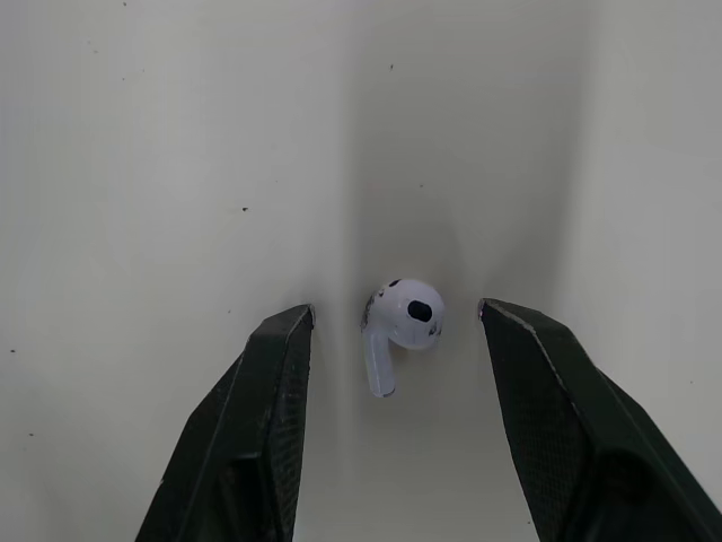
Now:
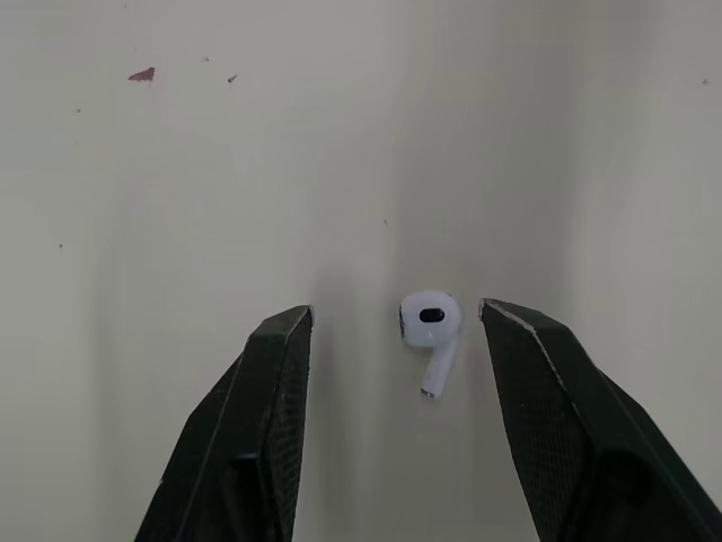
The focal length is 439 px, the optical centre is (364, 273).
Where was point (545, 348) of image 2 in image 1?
on the gripper
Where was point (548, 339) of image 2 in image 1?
on the gripper
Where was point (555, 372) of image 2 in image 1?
on the gripper
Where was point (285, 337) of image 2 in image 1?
on the gripper
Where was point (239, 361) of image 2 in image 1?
on the gripper
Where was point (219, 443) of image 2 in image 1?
on the gripper
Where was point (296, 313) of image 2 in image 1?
on the gripper
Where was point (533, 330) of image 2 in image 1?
on the gripper
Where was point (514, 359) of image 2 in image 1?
on the gripper
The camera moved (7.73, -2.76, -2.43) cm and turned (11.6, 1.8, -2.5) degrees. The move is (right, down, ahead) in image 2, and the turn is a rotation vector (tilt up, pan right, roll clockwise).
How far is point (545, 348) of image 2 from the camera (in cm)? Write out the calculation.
Same point in image 1: it moves with the camera, so can't triangulate
Estimated depth ≈ 7.1 cm
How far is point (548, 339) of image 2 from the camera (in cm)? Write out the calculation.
Same point in image 1: it moves with the camera, so can't triangulate
Estimated depth ≈ 7.3 cm
